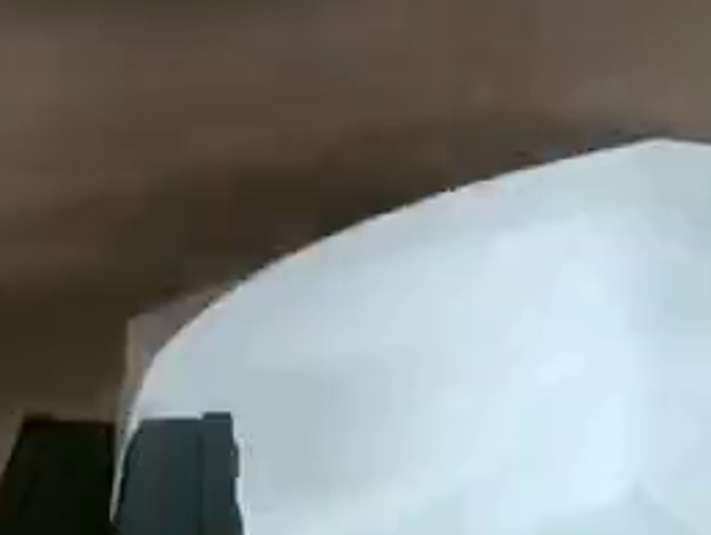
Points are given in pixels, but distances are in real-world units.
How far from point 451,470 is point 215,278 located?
0.212 ft

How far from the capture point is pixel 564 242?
0.219m

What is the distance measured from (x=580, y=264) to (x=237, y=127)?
0.074 m

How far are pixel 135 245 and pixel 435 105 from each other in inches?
2.63

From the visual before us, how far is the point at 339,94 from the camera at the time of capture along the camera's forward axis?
0.211 meters

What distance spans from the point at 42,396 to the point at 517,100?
0.379ft

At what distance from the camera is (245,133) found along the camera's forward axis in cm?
20.8

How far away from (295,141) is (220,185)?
0.017m

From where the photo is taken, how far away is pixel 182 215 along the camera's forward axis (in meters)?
0.211

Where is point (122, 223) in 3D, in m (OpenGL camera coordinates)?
(-0.046, 0.009, -0.208)

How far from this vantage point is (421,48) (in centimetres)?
21.2

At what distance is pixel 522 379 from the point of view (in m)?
0.232

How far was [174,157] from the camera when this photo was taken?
20.6 centimetres

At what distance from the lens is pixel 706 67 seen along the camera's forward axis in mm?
233

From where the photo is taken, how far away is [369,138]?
8.53 inches

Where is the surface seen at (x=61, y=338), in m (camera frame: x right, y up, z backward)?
(-0.060, -0.015, -0.214)

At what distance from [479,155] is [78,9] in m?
0.088

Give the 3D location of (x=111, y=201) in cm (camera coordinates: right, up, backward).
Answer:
(-4.8, 1.3, -20.6)
